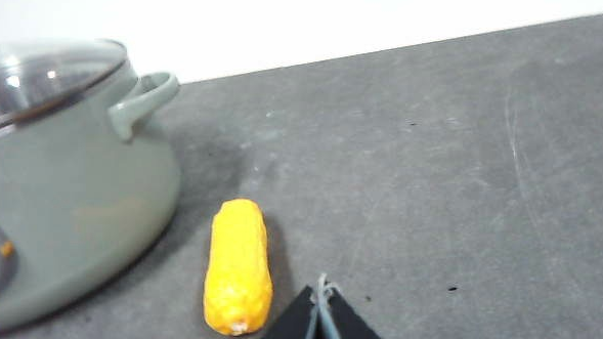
Measured left/right from the fingertips, the lid sits 247 mm left.
The along-axis distance from the fingertips to the lid works out to 308 mm.
Right now, the pot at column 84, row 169 is 237 mm from the gripper tips.
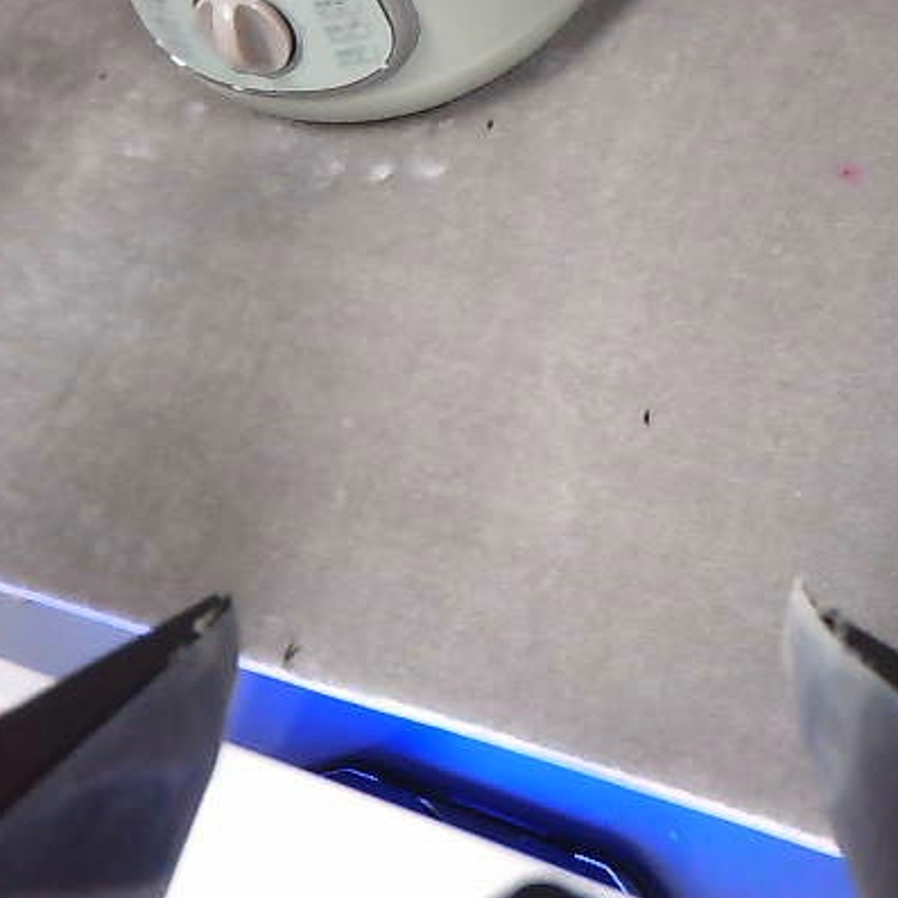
Measured left/right from the fingertips, the knob sits 109 mm left.
The along-axis distance from the fingertips to the knob works out to 312 mm.
